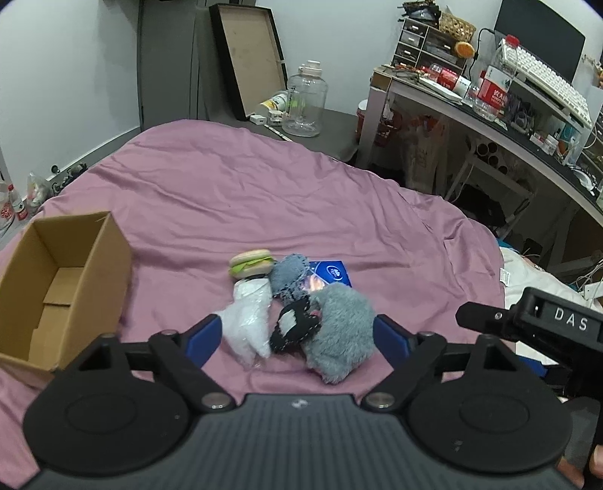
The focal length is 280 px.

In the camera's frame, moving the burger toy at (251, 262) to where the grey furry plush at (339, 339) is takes 9.0 centimeters to the right, 6.9 centimeters down and 5.5 centimeters back.
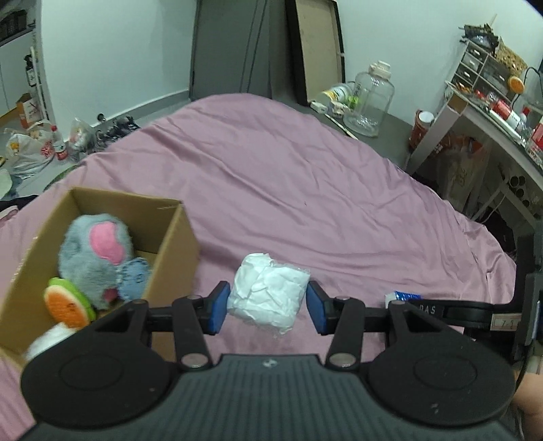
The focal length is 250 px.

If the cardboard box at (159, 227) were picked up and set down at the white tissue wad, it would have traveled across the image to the right.
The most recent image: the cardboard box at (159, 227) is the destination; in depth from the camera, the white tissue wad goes farther
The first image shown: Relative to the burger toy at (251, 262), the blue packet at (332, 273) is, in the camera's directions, 9.4 centimeters to the right, 1.6 centimeters down and 4.5 centimeters forward.
